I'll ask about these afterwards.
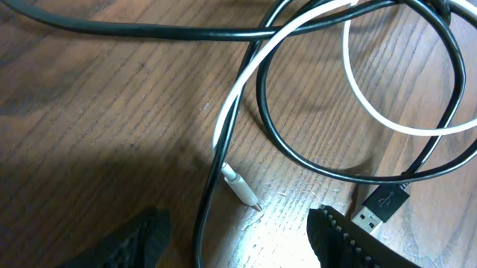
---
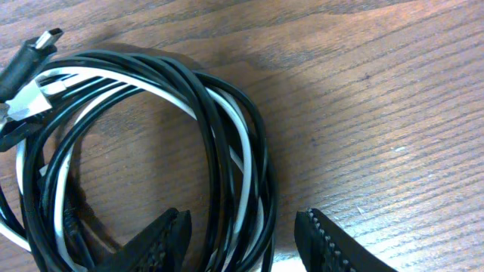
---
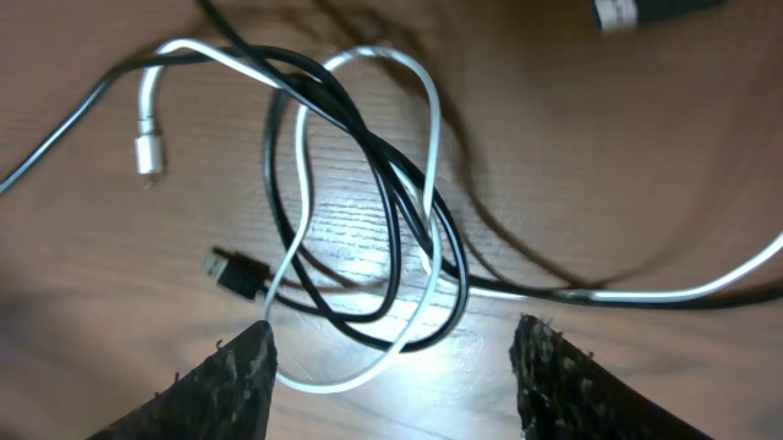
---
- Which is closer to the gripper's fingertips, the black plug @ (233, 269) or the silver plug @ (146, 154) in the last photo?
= black plug
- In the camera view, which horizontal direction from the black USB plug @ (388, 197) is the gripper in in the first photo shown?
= left
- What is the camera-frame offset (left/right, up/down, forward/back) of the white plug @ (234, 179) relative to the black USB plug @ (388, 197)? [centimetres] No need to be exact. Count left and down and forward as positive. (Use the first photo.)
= [8, -1, -1]
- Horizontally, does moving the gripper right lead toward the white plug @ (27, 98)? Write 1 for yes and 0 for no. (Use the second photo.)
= 0
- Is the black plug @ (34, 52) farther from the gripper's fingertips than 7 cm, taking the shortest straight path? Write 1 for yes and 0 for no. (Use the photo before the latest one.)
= 1
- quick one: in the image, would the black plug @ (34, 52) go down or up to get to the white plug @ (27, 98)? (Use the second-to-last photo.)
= down
